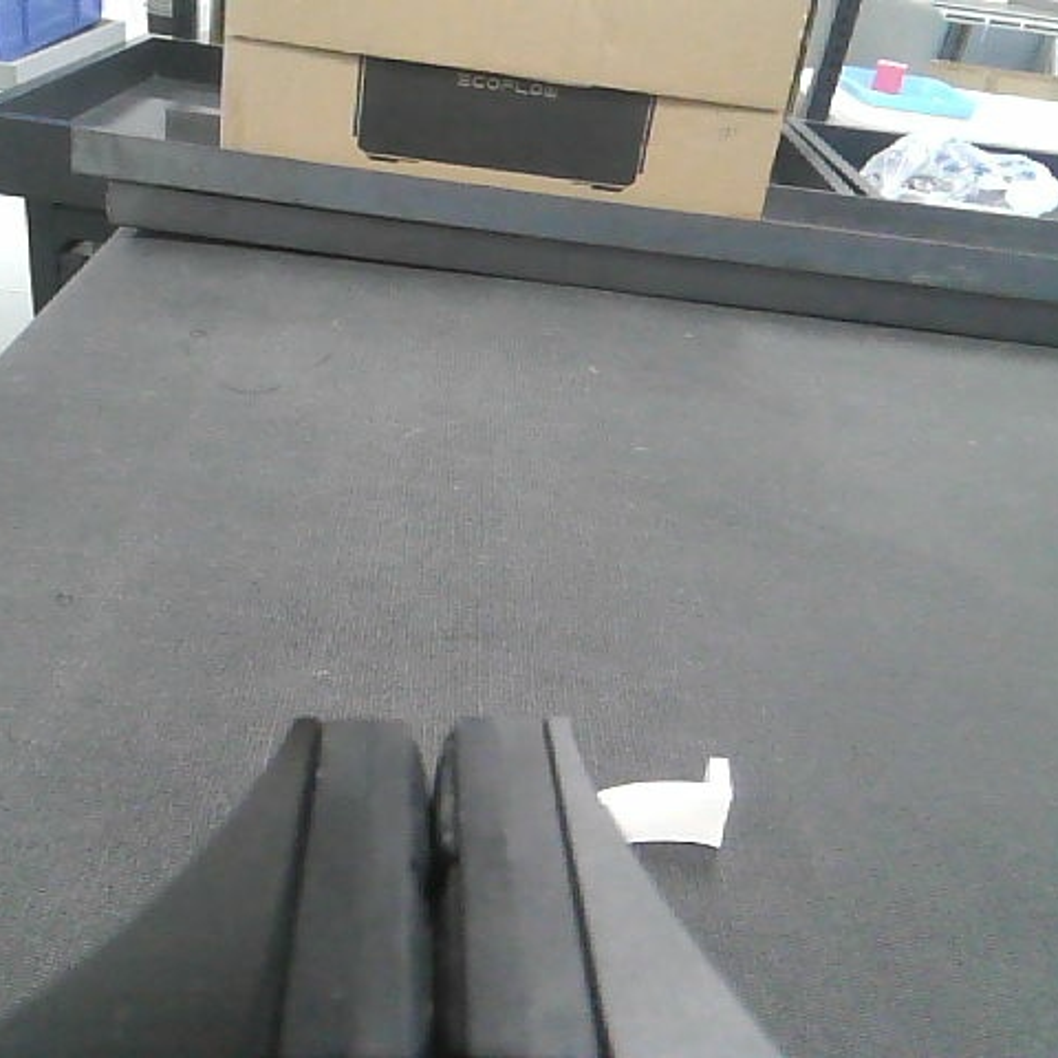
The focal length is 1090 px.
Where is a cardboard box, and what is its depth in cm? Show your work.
Position in the image: (415, 120)
Edge pixels: (222, 93), (769, 165)
Size in the image = sqrt((769 - 222)^2 + (165 - 93)^2) = 552 px
True size: about 46.1 cm
Distance = focal length * true size / size in the image = 1090 * 46.1 / 552 = 91.0 cm
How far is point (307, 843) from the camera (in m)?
0.086
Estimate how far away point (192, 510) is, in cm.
59.7
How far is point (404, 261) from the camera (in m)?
0.955
